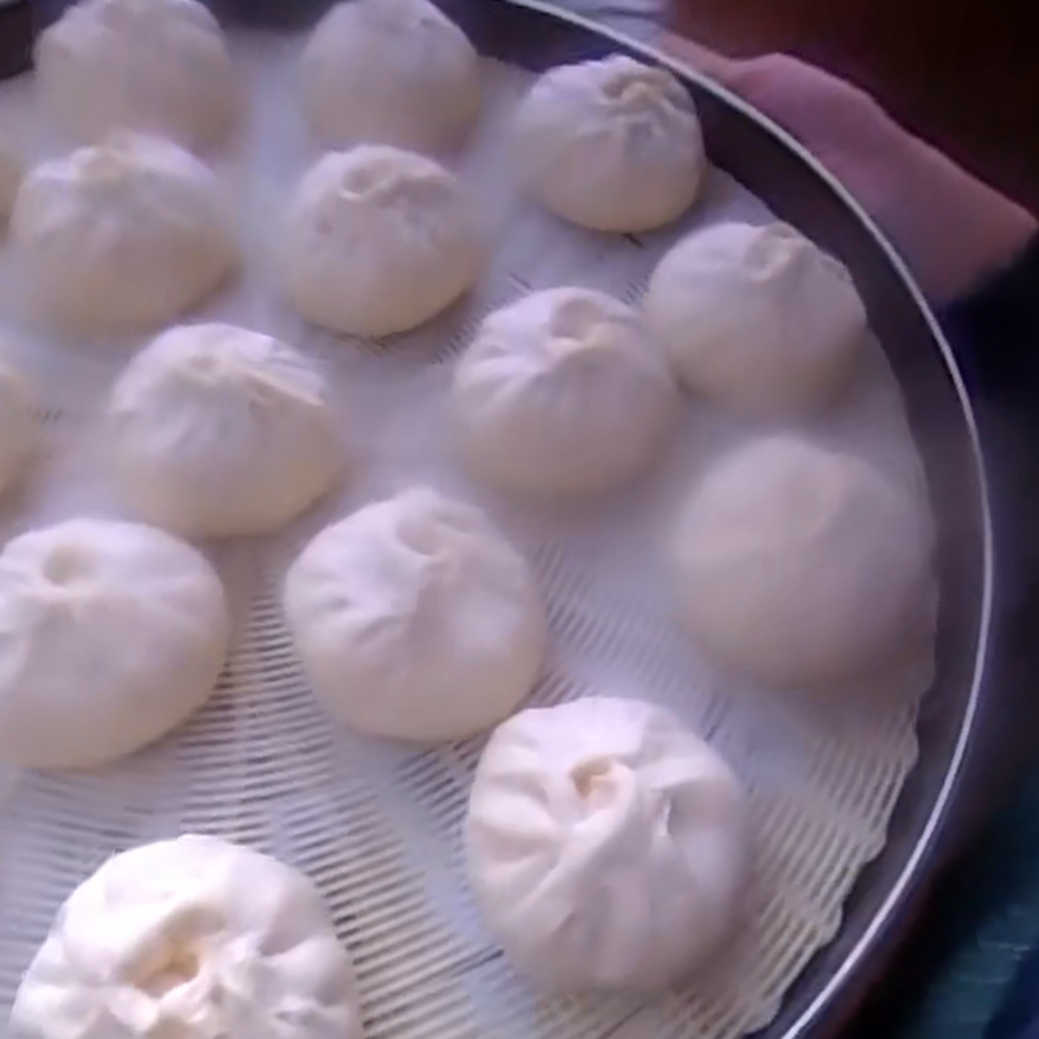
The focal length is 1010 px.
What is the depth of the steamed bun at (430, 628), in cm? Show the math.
Edges: (284, 613), (545, 613)
Actual span ~ 7.6 cm
Apparent span = 545 - 284 = 261 px
Depth = focal length * actual span / apparent span = 1010 * 7.6 / 261 = 29.4 cm
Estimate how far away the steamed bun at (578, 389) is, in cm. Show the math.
Edges: (450, 389), (678, 389)
Actual span ~ 7.7 cm
Apparent span = 678 - 450 = 228 px
Depth = focal length * actual span / apparent span = 1010 * 7.7 / 228 = 34.1 cm
